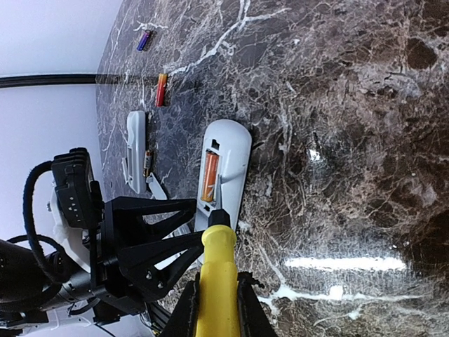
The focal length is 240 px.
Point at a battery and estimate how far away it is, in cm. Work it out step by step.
Pixel: (209, 180)
Endpoints: (207, 201), (213, 151)
Apparent size = √((213 - 207)² + (201 - 151)²) = 50 px
Physical size ≈ 4.3 cm
Distance from the camera = focal length · physical size / apparent size = 240 · 4.3 / 50 = 20.6 cm
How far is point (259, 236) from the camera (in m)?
0.18
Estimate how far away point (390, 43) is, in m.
0.09
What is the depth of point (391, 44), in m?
0.09
